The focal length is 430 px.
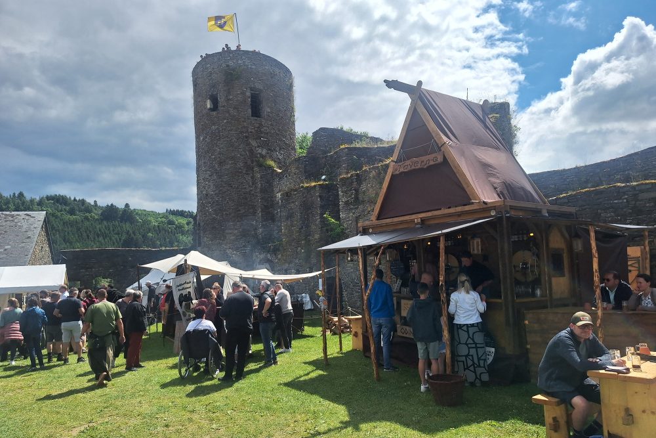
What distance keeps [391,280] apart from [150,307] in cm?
962

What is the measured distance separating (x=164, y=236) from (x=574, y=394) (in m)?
66.6

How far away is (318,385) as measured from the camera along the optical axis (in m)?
6.49

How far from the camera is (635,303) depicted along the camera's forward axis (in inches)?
225

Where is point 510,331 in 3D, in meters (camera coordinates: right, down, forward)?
(2.50, 1.54, 5.94)

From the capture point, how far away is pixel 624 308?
562 centimetres

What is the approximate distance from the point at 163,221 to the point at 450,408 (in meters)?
79.6

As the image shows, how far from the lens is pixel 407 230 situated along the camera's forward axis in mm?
7426

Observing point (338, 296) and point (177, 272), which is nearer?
point (338, 296)

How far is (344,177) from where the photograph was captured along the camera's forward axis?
50.1 ft

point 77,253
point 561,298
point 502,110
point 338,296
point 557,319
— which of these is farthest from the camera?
point 77,253

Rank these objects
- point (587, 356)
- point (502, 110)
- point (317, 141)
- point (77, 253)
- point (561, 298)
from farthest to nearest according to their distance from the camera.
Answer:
point (77, 253)
point (317, 141)
point (502, 110)
point (561, 298)
point (587, 356)

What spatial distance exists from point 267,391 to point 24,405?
3468 millimetres

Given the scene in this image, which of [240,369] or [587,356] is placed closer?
[587,356]

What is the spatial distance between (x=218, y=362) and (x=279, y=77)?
1842cm

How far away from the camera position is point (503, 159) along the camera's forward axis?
8.24 m

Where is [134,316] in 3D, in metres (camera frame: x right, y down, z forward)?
(-3.67, 1.85, 8.26)

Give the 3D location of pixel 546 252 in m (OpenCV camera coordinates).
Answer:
(3.42, 0.53, 6.82)

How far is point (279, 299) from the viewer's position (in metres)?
9.24

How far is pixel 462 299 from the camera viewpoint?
600cm

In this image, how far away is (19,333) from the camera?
9469 mm

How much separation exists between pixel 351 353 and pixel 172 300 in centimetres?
517

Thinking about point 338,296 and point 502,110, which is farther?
point 502,110
